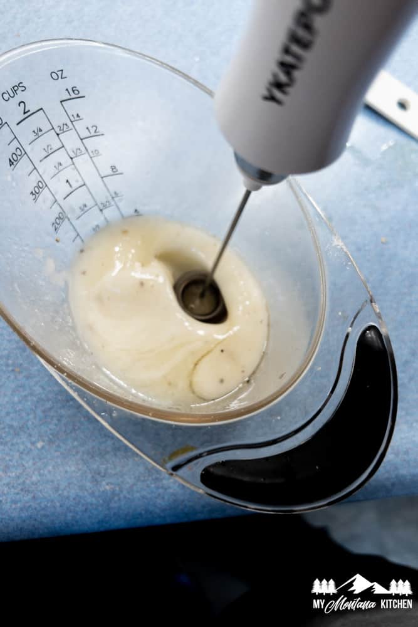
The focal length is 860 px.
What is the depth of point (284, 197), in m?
0.317
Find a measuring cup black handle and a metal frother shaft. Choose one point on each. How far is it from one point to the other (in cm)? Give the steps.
Measuring cup black handle: pixel (326, 447), depth ≈ 30.7 cm
Metal frother shaft: pixel (204, 283), depth ≈ 34.0 cm
Difference in the image plane ≈ 7.4 cm
Depth difference = 34.0 - 30.7 = 3.3 cm
Straight-line distance = √(difference in the image plane² + depth difference²) = √(7.4² + 3.3²) = 8.1 cm
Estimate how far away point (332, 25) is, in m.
0.205
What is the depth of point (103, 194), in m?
0.331
